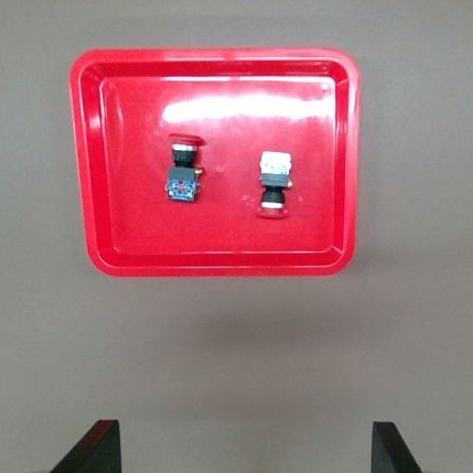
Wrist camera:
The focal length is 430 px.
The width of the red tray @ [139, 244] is 33.3cm.
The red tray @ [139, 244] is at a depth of 55.4cm.
